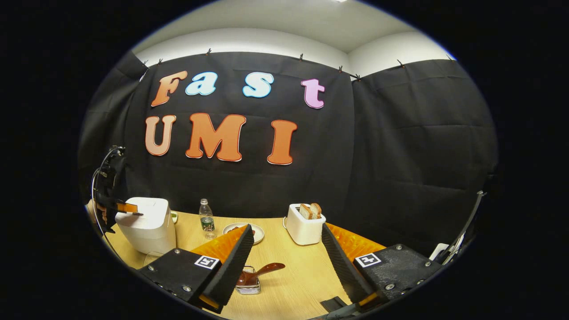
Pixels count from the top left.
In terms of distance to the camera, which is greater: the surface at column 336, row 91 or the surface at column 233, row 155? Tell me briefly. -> The surface at column 336, row 91 is farther.
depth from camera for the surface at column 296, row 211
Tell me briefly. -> 59.3 cm.
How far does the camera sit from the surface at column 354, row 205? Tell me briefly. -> Roughly 89.3 cm.
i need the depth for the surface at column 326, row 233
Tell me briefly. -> Maybe 11.8 cm.
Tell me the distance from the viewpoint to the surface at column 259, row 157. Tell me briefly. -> I'd say 83.8 cm.
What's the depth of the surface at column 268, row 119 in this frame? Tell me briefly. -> 82.2 cm, roughly.
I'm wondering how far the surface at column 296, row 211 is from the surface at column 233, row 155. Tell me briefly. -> About 50.3 cm apart.
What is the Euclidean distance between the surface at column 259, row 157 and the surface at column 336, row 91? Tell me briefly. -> Just about 82.0 cm.
